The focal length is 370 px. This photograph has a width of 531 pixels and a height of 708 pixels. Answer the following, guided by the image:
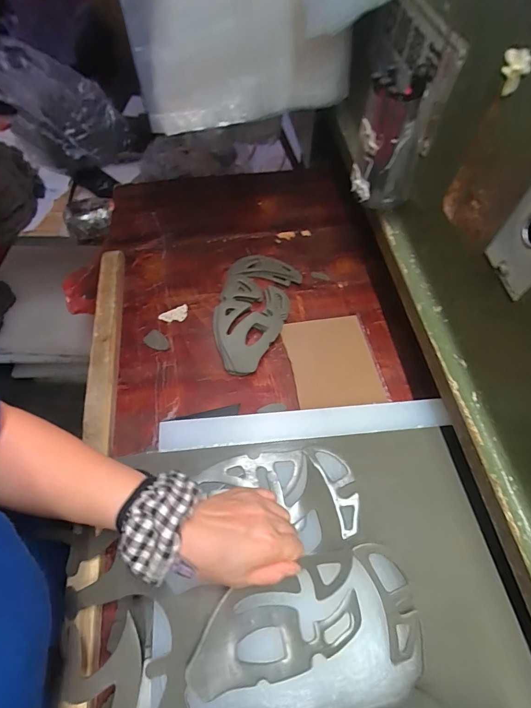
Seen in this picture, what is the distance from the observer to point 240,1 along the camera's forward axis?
0.39 metres

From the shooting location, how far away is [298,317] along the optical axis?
562 mm

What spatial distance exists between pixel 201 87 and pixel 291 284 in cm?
26.9

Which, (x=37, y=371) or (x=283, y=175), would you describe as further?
(x=37, y=371)

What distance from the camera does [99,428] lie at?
43.6 cm

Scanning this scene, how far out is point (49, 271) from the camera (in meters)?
1.35

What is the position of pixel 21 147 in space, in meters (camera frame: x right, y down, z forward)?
(-0.642, -0.538, 0.994)

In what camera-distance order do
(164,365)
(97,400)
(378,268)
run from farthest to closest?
1. (378,268)
2. (164,365)
3. (97,400)

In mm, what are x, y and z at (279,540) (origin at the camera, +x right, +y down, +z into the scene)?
(12, 159, 301)

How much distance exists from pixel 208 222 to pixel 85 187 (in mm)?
607

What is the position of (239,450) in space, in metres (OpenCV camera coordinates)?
(-0.030, 0.110, 0.403)

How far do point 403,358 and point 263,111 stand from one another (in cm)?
38.0

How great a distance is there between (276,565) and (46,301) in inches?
53.61

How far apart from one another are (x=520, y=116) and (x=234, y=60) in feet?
0.97

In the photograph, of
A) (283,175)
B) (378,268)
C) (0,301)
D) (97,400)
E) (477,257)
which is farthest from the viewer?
(0,301)

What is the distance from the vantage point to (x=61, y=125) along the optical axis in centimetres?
96.2

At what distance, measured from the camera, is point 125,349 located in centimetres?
52.5

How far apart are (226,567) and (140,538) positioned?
0.240ft

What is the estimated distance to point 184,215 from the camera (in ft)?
2.23

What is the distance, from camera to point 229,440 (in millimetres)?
409

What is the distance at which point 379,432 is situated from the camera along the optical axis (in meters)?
0.42

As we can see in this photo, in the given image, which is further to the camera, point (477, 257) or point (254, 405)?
point (254, 405)
